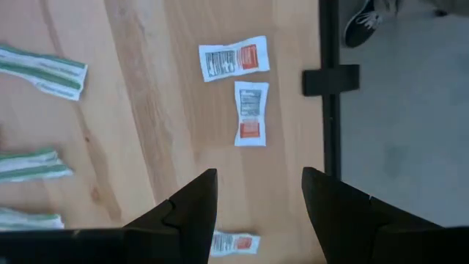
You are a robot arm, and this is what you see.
The green-and-white strip located at [56, 74] is on the left or the right of the end effector?
=> left
How far is it, along the gripper's heading, from the fingertips to the green-and-white strip located at [56, 74]? Use millimeters.
=> 101
